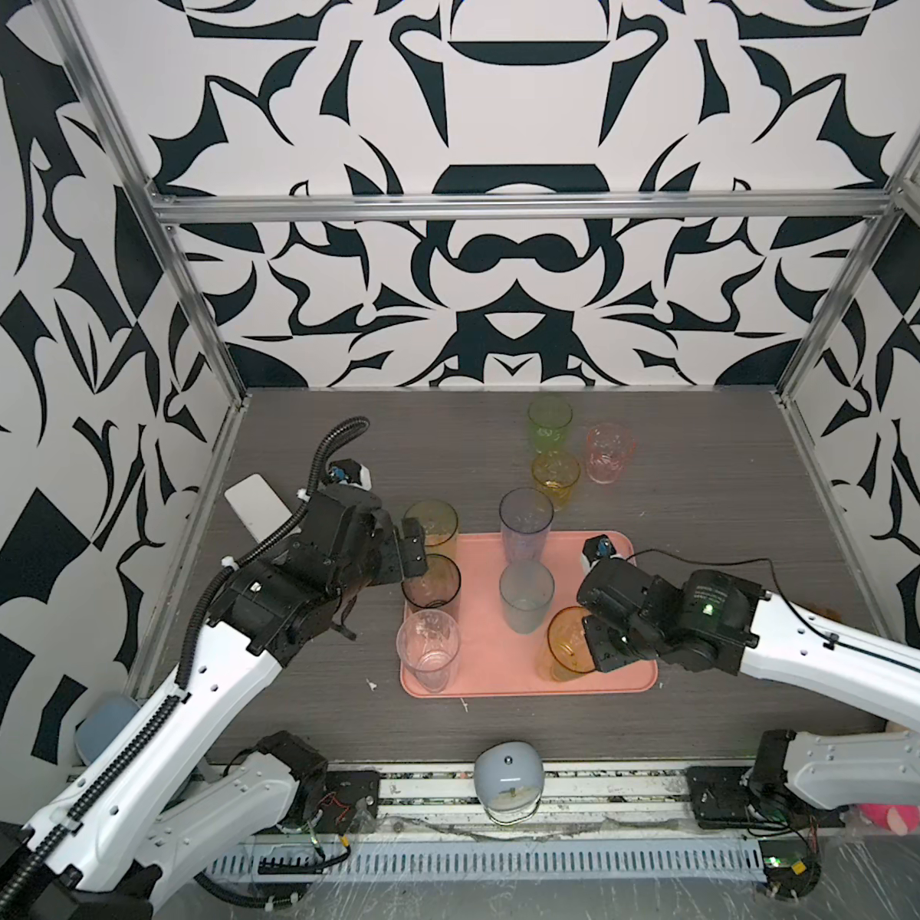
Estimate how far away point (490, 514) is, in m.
0.877
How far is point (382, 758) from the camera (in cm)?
79.0
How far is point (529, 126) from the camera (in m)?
0.885
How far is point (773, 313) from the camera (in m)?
1.153
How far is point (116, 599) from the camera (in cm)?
90.4
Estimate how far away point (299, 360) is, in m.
1.231
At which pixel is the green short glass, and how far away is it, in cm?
(550, 415), 107.7 cm
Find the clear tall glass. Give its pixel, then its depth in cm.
(428, 639), 82.8 cm
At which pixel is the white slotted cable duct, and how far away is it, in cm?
(556, 857), 71.7 cm
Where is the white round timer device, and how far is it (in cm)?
(510, 775), 69.8 cm
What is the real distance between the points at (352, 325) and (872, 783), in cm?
104.5
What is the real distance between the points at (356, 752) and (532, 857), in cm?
26.6
